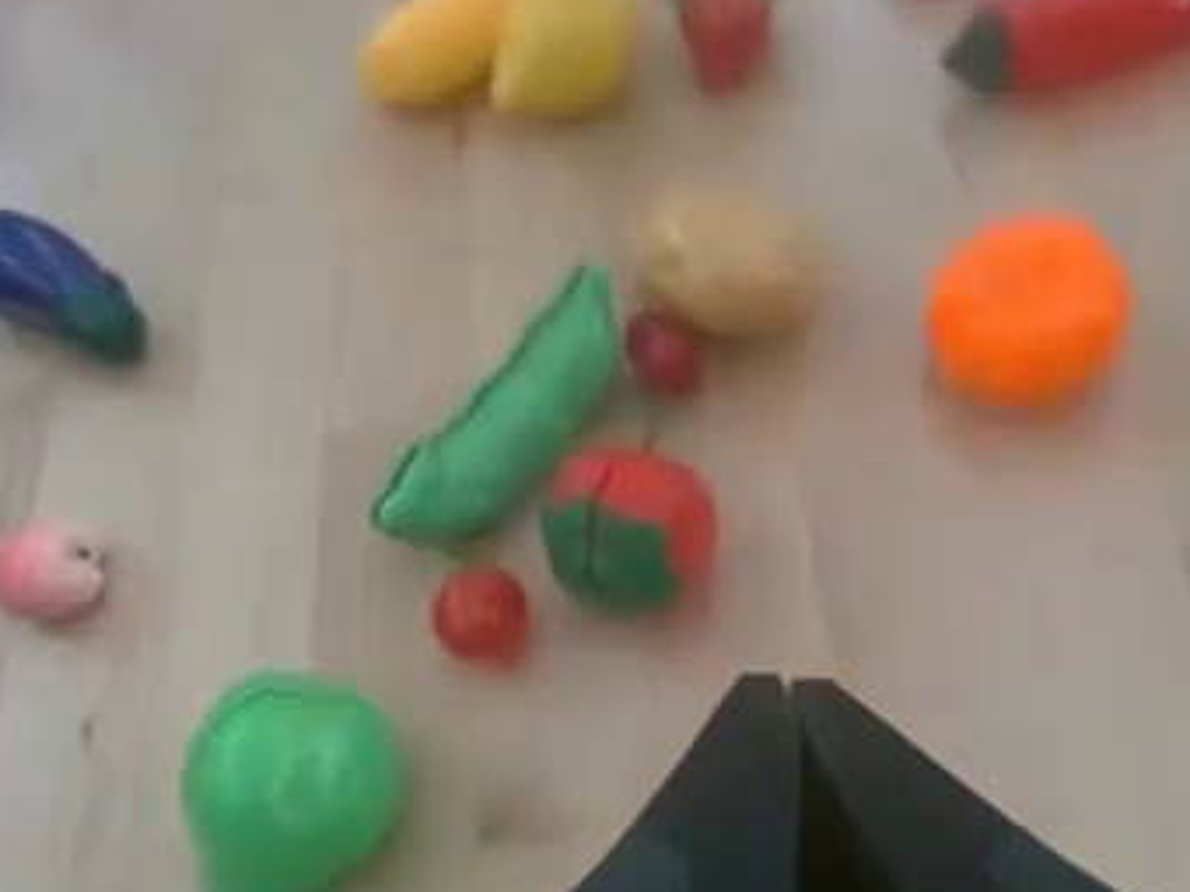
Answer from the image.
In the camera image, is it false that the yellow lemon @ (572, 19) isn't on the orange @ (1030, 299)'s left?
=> yes
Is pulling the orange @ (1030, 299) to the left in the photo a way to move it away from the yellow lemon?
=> no
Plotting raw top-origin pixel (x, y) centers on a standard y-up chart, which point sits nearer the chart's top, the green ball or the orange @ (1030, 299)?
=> the green ball
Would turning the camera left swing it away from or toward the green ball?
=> toward
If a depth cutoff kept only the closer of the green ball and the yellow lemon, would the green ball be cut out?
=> no
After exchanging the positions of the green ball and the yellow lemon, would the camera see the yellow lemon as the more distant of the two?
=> no
